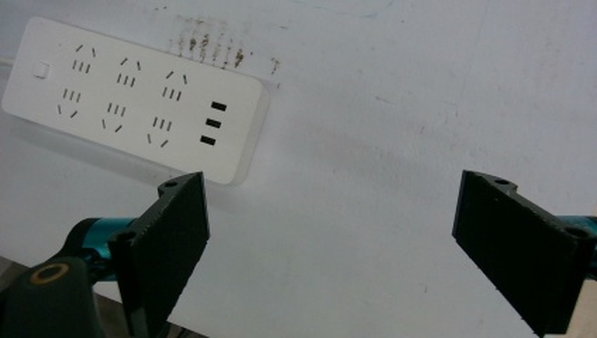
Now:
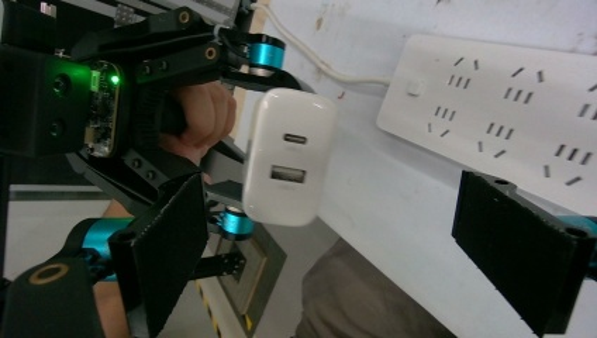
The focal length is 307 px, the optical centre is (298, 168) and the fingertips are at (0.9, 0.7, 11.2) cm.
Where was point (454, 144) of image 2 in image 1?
[83, 124]
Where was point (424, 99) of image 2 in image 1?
[51, 81]
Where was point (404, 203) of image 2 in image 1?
[54, 190]
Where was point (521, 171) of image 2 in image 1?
[134, 140]
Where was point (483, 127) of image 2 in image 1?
[104, 107]
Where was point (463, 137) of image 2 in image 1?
[90, 117]
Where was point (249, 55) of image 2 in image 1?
out of view
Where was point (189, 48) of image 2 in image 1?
out of view
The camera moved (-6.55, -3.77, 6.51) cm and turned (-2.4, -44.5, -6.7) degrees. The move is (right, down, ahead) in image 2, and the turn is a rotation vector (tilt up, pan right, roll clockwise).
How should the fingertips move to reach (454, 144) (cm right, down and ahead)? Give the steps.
In image 1: (83, 124)
Lens distortion: small
Corrected for the turn = (83, 124) rotated by (2.4, 44.5, 6.7) degrees = (355, 111)
Shift in x = 355 - 454 = -99 px
Pixels from centre = 355 - 298 = 57 px
Depth = (focal length * move right - pixels from centre * move ahead) / shift = (307 * (-6.55) - 57 * 6.51) / (-99) = (-2010.85 - 371.07) / (-99) = -2381.92 / (-99) = 24.1 cm
Right of the camera = (x - centre x) * depth / focal length = (454 - 298) * 24.1 / 307 = 12.2 cm
Down from the camera = (y - centre y) * depth / focal length = (144 - 168) * 24.1 / 307 = -1.9 cm
Offset = (right, down, depth) - fingertips = (12.2, -1.9, 24.1) - (0.9, 0.7, 11.2) = (11.3, -2.6, 12.9) cm
Between the fingers? no
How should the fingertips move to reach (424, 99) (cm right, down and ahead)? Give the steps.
In image 1: (51, 81)
Lens distortion: small
Corrected for the turn = (51, 81) rotated by (2.4, 44.5, 6.7) degrees = (337, 76)
Shift in x = 337 - 424 = -87 px
Pixels from centre = 337 - 298 = 39 px
Depth = (focal length * move right - pixels from centre * move ahead) / shift = (307 * (-6.55) - 39 * 6.51) / (-87) = (-2010.85 - 253.89) / (-87) = -2264.74 / (-87) = 26.0 cm
Right of the camera = (x - centre x) * depth / focal length = (424 - 298) * 26.0 / 307 = 10.7 cm
Down from the camera = (y - centre y) * depth / focal length = (99 - 168) * 26.0 / 307 = -5.8 cm
Offset = (right, down, depth) - fingertips = (10.7, -5.8, 26.0) - (0.9, 0.7, 11.2) = (9.8, -6.5, 14.8) cm
Between the fingers? no
